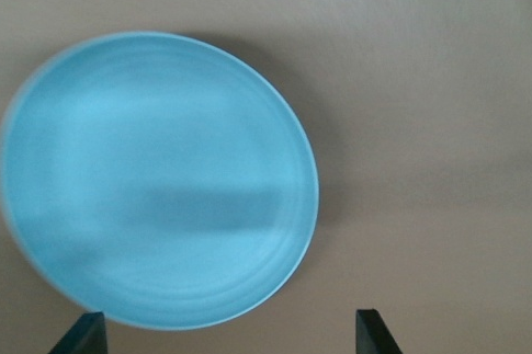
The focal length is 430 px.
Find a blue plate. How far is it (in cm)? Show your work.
Location: (156, 170)
Edges: (156, 33), (156, 328)
Size in pixels = 328 - 33 = 295 px
Real size: about 20.1 cm
Distance = focal length * real size / size in pixels = 430 * 20.1 / 295 = 29.3 cm
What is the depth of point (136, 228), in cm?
29.1
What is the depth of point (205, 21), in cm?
25.2
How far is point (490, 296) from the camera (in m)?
0.302
